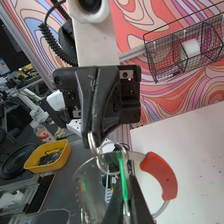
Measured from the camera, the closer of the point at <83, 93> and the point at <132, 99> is the point at <83, 93>.
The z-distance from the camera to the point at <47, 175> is 0.71 m.
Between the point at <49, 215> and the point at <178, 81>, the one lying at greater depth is the point at <178, 81>.
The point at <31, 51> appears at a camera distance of 0.60 m.
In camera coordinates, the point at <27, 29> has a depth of 0.57 m.
